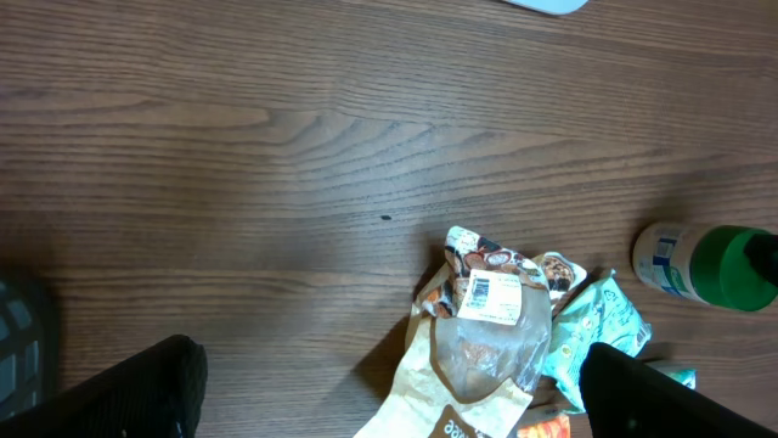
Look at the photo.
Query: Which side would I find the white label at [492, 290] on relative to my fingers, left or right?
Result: right
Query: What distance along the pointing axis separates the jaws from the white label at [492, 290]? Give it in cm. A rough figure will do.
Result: ~17 cm
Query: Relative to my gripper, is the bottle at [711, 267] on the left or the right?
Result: right
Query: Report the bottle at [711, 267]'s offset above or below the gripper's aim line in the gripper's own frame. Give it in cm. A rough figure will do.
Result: 9 cm down
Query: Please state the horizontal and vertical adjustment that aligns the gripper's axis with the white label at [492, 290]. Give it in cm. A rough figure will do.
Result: 8 cm to the right and 10 cm down
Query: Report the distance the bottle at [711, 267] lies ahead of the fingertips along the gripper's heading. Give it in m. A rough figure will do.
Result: ~0.19 m
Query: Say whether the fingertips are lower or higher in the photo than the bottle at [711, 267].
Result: lower
